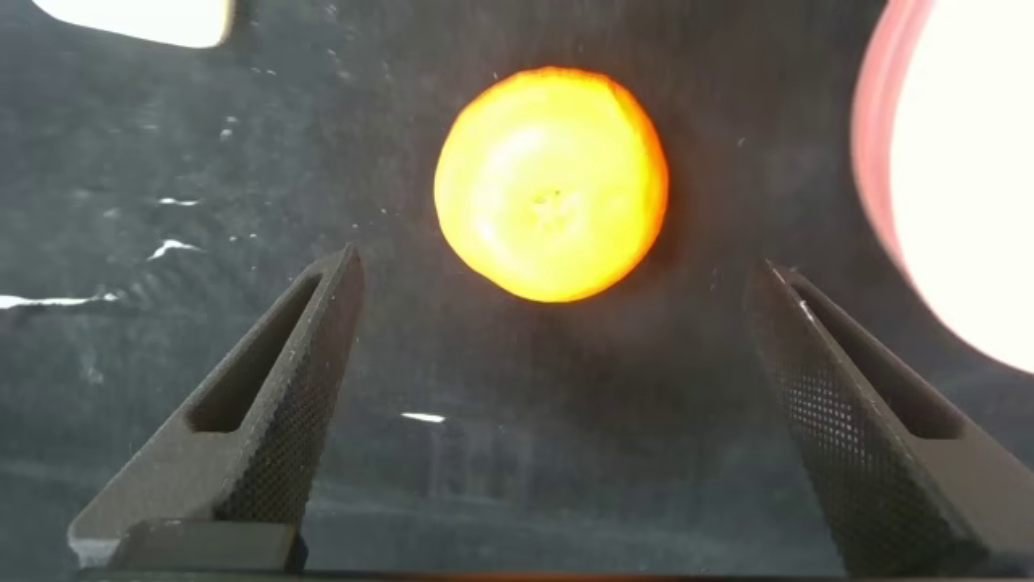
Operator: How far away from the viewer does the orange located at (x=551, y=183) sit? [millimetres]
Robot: 149 mm.
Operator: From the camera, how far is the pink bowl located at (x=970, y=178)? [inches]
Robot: 4.8 in.
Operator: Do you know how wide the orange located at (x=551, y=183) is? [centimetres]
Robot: 7.1 cm.
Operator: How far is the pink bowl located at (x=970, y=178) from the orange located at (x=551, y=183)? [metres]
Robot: 0.101 m.
